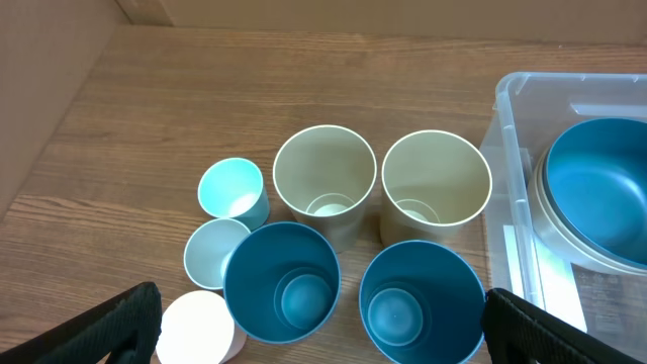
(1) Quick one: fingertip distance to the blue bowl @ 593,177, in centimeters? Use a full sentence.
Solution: The gap from the gripper tips to the blue bowl @ 593,177 is around 45.0 centimeters.
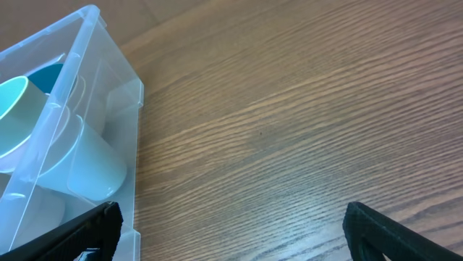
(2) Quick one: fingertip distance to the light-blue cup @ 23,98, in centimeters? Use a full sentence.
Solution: The gap from the gripper tips to the light-blue cup @ 23,98 is around 19.1 centimeters.
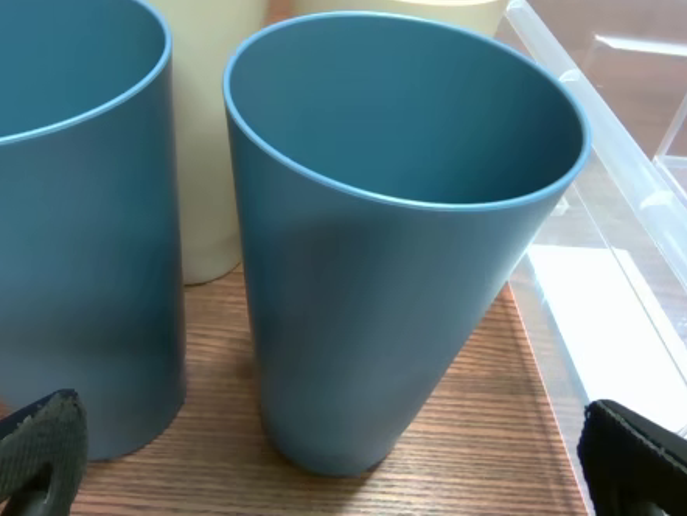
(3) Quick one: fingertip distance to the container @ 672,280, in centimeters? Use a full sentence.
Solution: The gap from the gripper tips to the container @ 672,280 is around 13.4 centimeters.
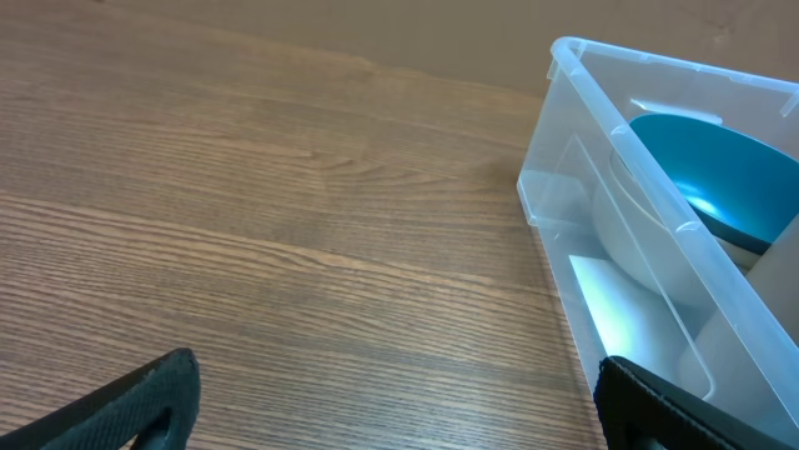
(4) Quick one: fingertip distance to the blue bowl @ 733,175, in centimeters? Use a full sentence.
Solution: The gap from the gripper tips to the blue bowl @ 733,175 is around 40.6 centimeters.
